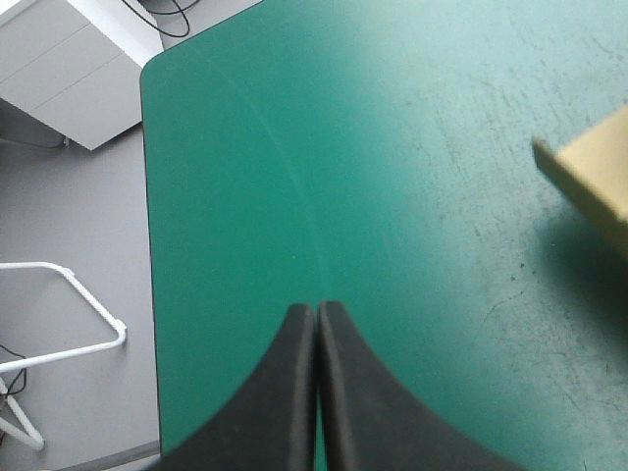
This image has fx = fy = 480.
Tell me the distance between the camera and the surface at (93, 155). Measure in meters.
2.03 meters
What's the depth of the surface at (78, 313) in this frame in meters?
1.75 meters
Tell me which of the surface at (119, 137) and the surface at (527, 403) sits nearer to the lens.
the surface at (527, 403)
Tell me how far into the scene the surface at (113, 183) sits, measured from the camera. Measure in meters.
1.93 meters
Could you work out the distance between the surface at (93, 155) and the surface at (527, 403) in meters?
2.01 meters
which of the surface at (31, 322) and the surface at (359, 71) does the camera see from farther away
the surface at (31, 322)
How distant is the surface at (113, 183) from the surface at (359, 71) in meters?
1.61 meters
How far apart are the surface at (31, 322) and the surface at (119, 137) in real space, point to point in meters?
0.78 meters
